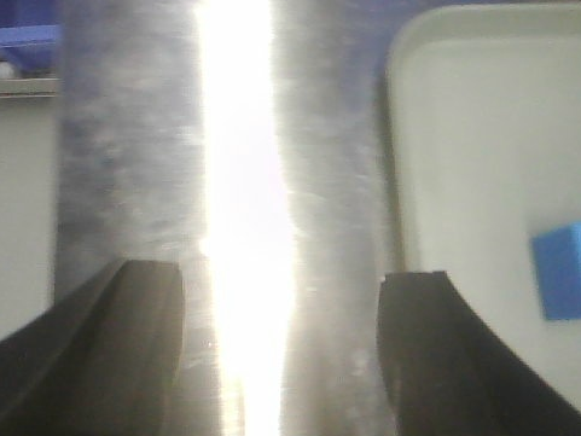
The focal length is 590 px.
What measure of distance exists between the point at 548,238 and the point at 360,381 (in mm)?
96

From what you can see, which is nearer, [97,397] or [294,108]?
[97,397]

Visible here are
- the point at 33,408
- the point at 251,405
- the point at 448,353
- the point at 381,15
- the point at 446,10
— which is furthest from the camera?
the point at 381,15

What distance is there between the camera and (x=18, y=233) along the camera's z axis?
3.328 feet

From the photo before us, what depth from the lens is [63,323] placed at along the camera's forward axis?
0.090m

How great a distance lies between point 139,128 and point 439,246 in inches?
5.52

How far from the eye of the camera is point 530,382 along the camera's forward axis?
0.278 feet

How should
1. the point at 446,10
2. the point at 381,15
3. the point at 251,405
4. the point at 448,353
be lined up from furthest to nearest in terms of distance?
the point at 381,15 → the point at 446,10 → the point at 251,405 → the point at 448,353

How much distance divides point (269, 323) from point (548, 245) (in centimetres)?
11.8

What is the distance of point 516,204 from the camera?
0.881 feet

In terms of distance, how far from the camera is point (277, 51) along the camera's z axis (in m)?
0.275

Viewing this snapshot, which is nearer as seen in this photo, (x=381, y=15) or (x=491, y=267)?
(x=491, y=267)

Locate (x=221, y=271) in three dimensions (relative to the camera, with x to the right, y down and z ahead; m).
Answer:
(-0.029, 0.022, 0.250)

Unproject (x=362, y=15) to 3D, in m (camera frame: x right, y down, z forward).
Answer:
(0.035, -0.098, 0.284)

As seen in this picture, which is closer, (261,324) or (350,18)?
(261,324)

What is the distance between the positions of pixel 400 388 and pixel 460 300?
0.019 meters

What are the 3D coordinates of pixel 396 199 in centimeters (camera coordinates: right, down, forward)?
(4.7, -0.8, 26.9)

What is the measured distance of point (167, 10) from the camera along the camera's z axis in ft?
0.892

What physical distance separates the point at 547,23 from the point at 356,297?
0.512 ft

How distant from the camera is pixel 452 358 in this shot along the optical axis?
0.091 metres

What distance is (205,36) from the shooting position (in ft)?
0.890

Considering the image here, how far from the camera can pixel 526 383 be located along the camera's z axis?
84mm

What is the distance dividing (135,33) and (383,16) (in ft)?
0.389
